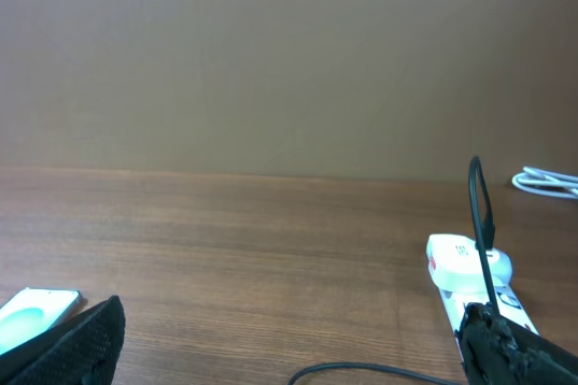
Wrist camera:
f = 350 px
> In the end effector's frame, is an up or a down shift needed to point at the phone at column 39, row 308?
Down.
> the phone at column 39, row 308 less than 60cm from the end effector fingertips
Yes.
